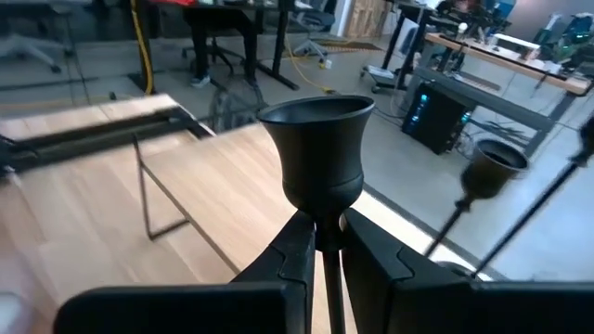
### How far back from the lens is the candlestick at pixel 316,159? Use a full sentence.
In this image, the depth of the candlestick at pixel 316,159 is roughly 9 cm.

